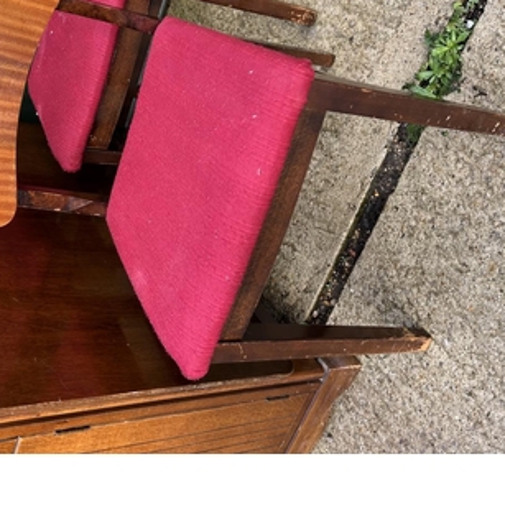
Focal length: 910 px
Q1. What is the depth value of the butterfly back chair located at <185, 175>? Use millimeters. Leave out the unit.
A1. 1153

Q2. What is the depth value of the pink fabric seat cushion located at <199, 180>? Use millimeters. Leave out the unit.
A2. 1121

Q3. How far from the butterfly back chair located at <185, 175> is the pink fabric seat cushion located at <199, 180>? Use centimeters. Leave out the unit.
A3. 3.7

